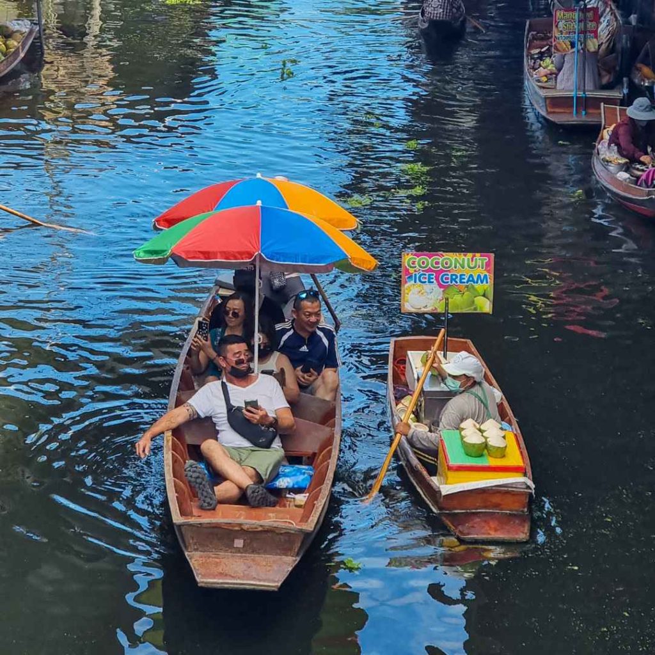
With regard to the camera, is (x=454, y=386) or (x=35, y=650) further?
(x=454, y=386)

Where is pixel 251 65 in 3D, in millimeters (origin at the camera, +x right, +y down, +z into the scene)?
(-2232, -7714, 29078)

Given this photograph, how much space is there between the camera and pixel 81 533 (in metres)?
9.25

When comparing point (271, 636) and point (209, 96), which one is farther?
point (209, 96)

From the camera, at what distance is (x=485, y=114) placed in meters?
24.4

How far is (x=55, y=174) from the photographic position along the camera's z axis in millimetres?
19688

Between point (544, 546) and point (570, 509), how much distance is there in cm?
80

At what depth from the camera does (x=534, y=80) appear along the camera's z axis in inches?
957

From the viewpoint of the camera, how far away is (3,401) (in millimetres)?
11523

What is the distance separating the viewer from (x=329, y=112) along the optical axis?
24.6 metres

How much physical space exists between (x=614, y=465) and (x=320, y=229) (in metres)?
4.17

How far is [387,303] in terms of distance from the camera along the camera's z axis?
1462 cm

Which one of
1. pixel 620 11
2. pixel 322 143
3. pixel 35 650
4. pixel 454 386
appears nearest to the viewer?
pixel 35 650

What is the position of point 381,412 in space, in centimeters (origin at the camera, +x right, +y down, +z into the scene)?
(63, 100, 1159)

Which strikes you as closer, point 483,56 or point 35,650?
point 35,650

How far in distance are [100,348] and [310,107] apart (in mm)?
13733

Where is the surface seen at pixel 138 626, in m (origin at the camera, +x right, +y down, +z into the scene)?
(-1.55, 2.45, 8.10)

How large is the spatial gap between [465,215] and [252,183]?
334 inches

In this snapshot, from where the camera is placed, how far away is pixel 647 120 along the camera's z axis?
60.2 ft

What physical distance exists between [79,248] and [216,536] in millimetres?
9505

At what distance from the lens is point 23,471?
33.4ft

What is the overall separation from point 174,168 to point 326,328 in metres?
10.8

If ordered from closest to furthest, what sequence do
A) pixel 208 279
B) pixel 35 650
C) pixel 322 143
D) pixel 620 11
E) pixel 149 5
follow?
1. pixel 35 650
2. pixel 208 279
3. pixel 322 143
4. pixel 620 11
5. pixel 149 5
